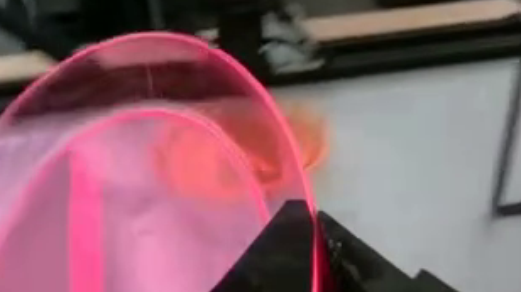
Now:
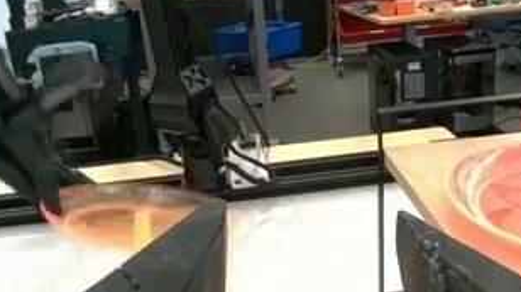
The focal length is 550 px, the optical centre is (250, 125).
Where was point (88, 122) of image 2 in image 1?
out of view
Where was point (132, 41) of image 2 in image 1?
out of view
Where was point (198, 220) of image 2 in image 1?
on the gripper
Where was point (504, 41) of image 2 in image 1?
out of view
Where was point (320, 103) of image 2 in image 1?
out of view
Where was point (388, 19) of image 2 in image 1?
out of view
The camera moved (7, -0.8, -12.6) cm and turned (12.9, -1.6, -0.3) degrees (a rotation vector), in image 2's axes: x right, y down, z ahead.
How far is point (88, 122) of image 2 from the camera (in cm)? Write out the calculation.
Same point in image 1: out of view, so can't triangulate
Estimated depth ≈ 279.2 cm
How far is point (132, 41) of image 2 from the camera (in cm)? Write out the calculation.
Same point in image 1: out of view, so can't triangulate
Estimated depth ≈ 261.8 cm
